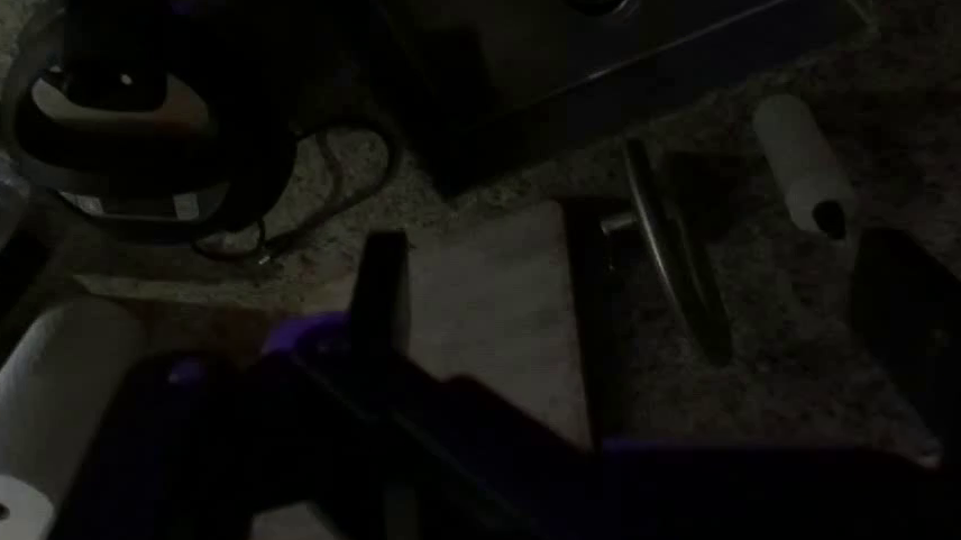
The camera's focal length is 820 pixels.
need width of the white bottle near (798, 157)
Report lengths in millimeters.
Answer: ~64mm
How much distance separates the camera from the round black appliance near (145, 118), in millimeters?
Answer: ~682mm
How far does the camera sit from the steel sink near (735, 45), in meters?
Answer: ~0.98m
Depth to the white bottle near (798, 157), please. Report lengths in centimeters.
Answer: ~83cm
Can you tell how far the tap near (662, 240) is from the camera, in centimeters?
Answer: ~63cm
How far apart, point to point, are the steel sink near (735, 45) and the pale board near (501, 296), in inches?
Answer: ~16in
